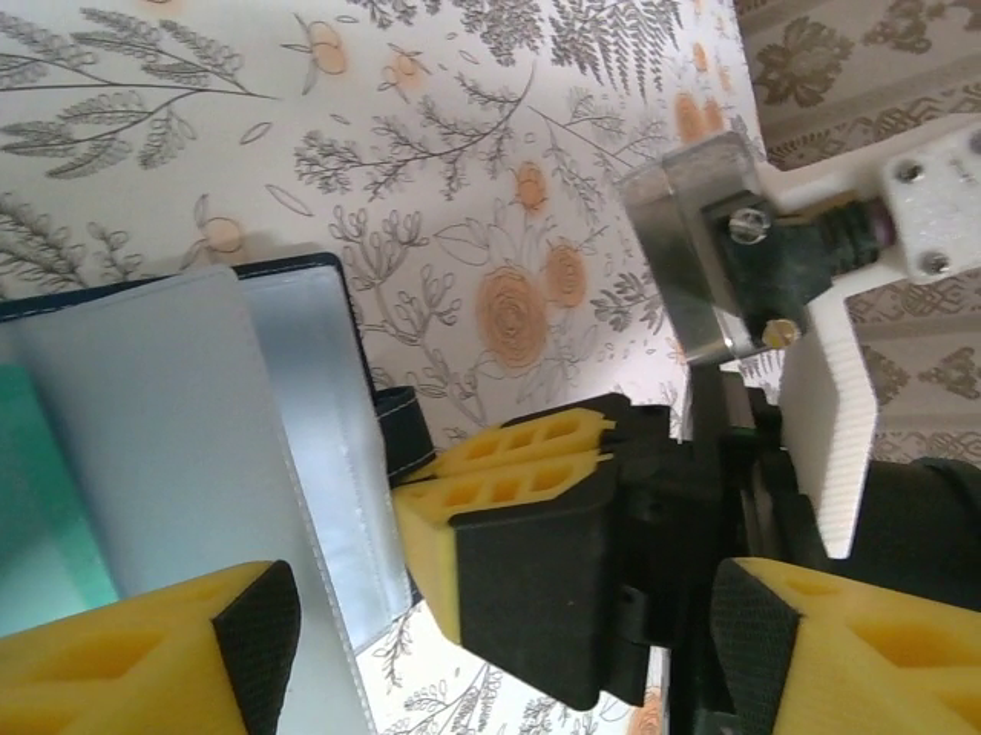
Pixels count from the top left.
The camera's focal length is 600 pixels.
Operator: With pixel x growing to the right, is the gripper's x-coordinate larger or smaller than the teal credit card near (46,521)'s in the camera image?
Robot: Larger
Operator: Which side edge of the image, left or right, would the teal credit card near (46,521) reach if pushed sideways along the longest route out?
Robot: Right
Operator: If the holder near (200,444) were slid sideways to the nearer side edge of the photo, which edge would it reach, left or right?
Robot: Left
